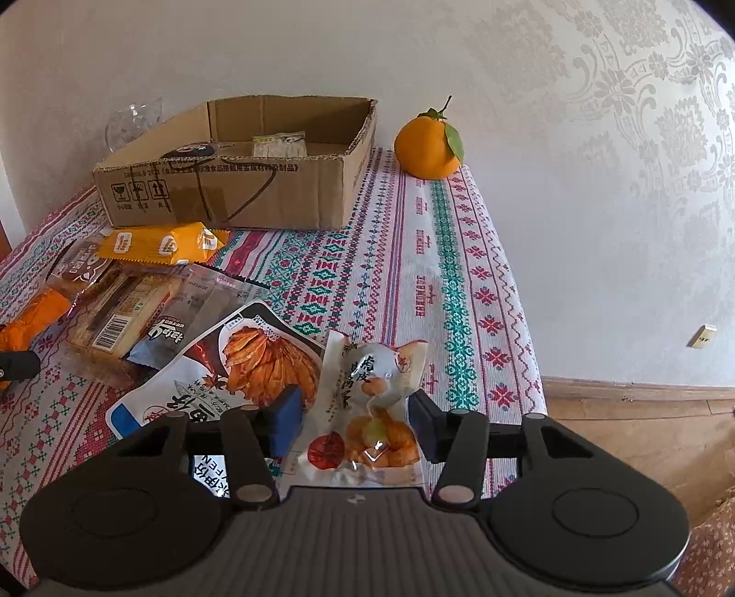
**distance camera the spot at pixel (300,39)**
Around 34.4 cm

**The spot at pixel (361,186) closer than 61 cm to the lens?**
Yes

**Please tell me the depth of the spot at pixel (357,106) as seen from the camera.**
Around 39.1 cm

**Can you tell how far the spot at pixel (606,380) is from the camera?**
Around 75.9 cm

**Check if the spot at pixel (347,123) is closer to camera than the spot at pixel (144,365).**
No

